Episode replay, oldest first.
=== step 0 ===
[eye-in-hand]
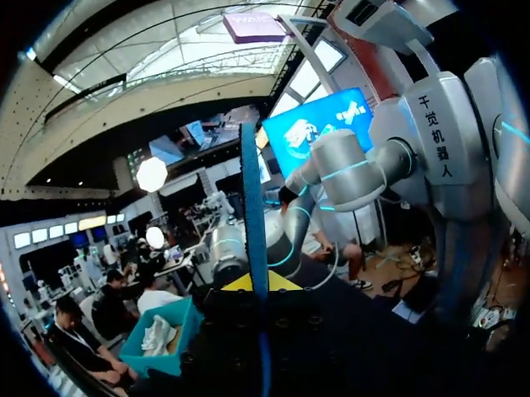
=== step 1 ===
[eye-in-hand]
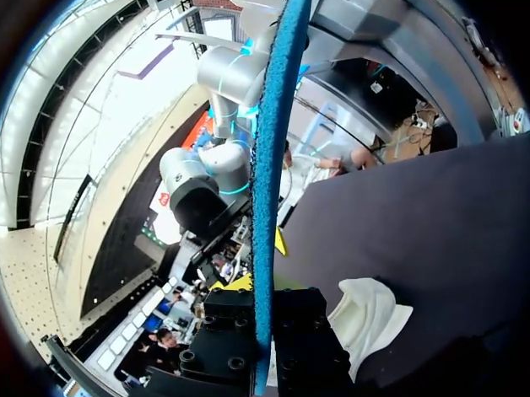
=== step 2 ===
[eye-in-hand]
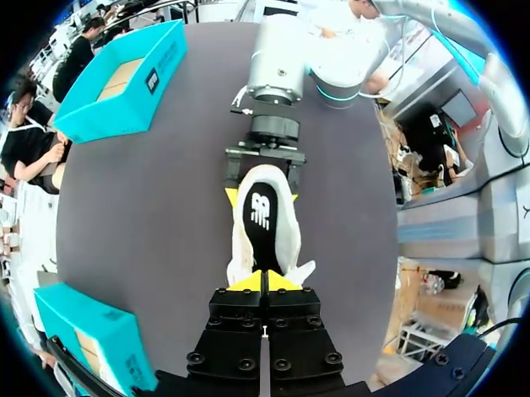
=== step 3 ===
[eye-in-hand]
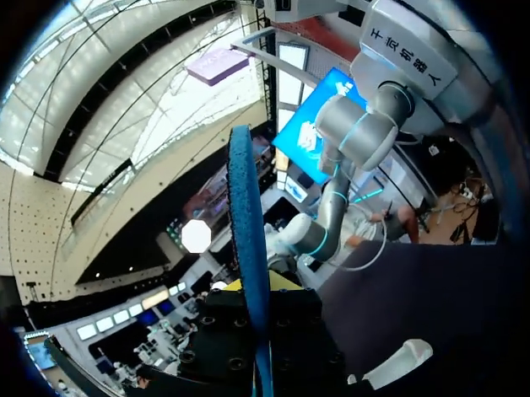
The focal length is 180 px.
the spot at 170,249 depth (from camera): 20 feet
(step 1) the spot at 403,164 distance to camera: 1 foot
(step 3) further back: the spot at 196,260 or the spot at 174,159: the spot at 196,260
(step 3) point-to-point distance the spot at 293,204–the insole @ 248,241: 22 feet
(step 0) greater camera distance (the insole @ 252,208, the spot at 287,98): the spot at 287,98
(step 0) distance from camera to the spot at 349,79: 7 feet
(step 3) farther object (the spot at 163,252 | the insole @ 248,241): the spot at 163,252
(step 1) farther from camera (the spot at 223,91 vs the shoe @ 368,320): the spot at 223,91
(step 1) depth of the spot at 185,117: 17 feet
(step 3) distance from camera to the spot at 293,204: 22 feet
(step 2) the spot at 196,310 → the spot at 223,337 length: 1 foot
